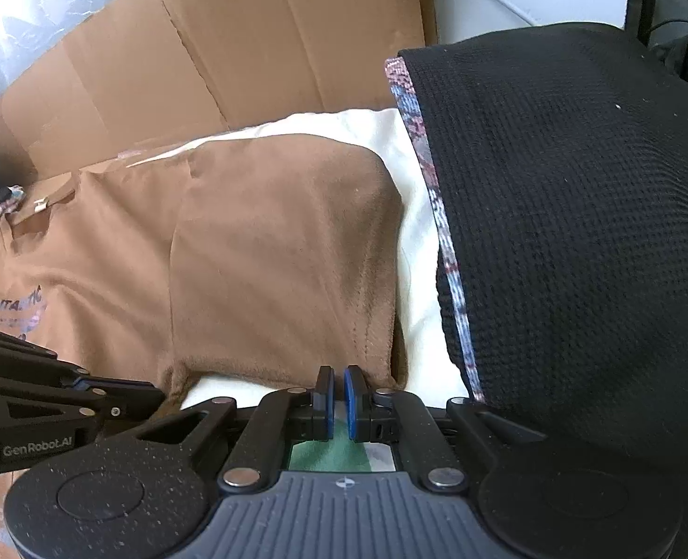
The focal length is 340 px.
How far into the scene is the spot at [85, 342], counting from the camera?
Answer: I'd estimate 8 inches.
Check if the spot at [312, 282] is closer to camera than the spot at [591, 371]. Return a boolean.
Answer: False
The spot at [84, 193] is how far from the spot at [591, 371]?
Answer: Approximately 19 inches.
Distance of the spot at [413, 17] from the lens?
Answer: Roughly 10 inches.
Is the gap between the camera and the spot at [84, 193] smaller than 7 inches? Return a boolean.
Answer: False
